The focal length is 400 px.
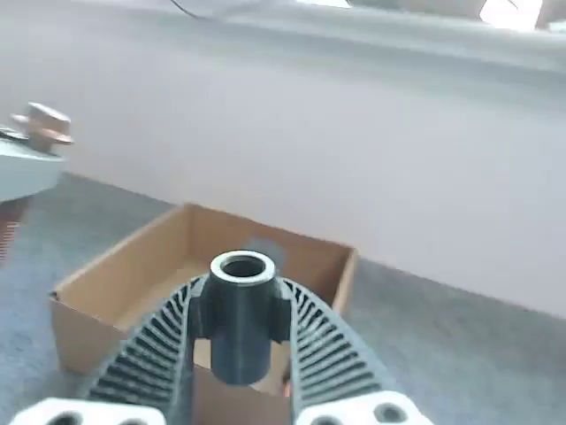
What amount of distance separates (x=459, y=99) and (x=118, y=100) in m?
0.426

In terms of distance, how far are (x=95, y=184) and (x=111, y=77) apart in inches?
6.24

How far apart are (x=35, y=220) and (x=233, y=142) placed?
0.830 ft

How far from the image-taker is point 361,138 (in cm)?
44.5

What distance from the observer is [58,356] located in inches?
11.28

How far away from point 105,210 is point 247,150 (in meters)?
0.202

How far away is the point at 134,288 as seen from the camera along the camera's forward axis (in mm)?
350

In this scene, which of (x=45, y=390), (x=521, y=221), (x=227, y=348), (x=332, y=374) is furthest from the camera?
(x=521, y=221)

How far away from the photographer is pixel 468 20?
355mm

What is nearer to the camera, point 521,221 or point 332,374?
point 332,374

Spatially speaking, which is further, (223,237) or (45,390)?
(223,237)

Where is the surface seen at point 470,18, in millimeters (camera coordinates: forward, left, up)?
(381, -183, 175)

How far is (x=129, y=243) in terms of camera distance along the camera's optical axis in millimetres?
325

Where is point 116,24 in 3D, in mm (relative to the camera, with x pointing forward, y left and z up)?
(512, 201, 227)

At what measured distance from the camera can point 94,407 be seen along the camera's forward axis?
0.235 feet

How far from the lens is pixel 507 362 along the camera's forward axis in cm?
35.2

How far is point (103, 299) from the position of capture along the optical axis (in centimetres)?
31.0
